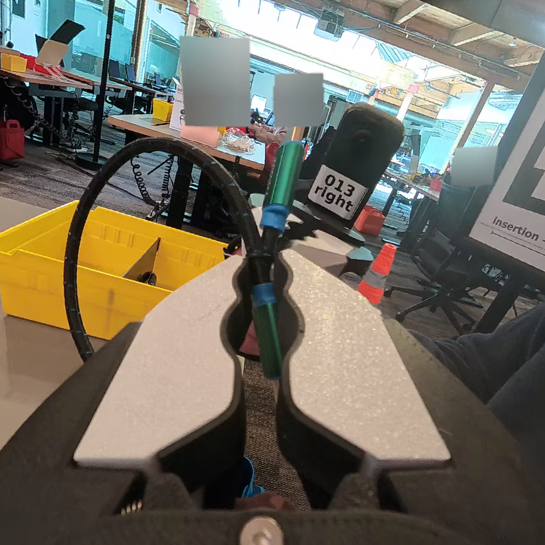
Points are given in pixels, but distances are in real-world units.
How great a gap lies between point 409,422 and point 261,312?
0.069 m

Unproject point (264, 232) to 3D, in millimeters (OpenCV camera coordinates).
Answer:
(-3, -14, 138)

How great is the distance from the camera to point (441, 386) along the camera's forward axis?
2.98 inches

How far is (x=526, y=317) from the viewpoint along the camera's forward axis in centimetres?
38.0

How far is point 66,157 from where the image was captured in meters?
3.764

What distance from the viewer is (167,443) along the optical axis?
63 millimetres

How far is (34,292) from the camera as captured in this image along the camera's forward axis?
0.435m

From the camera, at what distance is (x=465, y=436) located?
0.216 ft

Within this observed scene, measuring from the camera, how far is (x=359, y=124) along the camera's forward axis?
0.260 m

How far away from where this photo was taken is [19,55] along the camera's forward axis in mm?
2682

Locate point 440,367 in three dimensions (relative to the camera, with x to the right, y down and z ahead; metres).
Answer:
(0.036, 0.021, 0.080)

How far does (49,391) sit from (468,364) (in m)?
0.437

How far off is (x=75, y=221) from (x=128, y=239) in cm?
43.2

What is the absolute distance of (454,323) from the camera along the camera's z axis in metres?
2.677

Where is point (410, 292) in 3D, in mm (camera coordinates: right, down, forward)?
(1099, 175, 2985)
